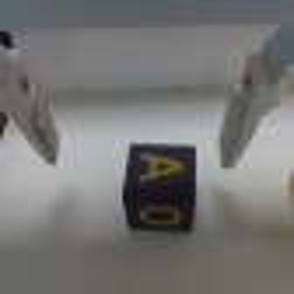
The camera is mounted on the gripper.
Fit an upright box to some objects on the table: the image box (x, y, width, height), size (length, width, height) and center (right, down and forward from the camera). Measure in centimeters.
dark purple letter cube: [122, 144, 74, 87]; [3.4, 3.4, 3.4]; [0.7, 2.3, 19.6] cm

